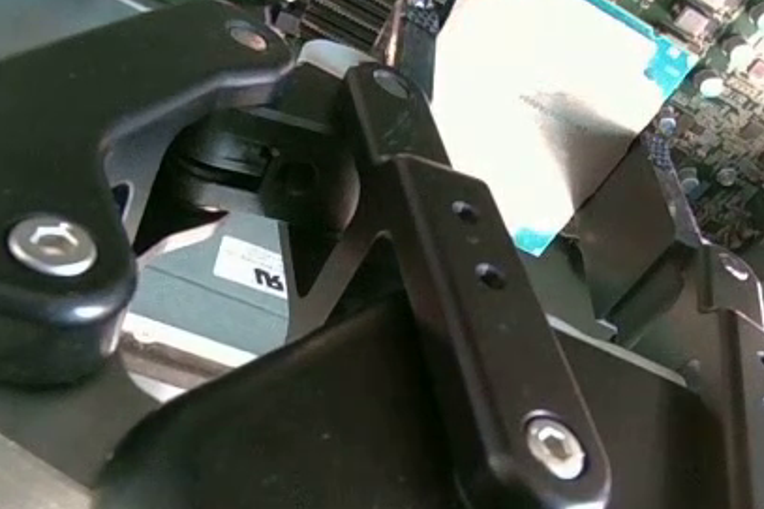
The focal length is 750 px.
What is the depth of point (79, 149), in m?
0.07
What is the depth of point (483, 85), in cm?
13.2
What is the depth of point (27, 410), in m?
0.06
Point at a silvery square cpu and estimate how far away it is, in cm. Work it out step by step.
Location: (549, 74)
Edges: (445, 19), (617, 159)
Span in the image = √((617 - 445)² + (159 - 19)²) = 222 px
Real span ≈ 4.1 cm
Depth = focal length · real span / span in the image = 750 · 4.1 / 222 = 13.9 cm
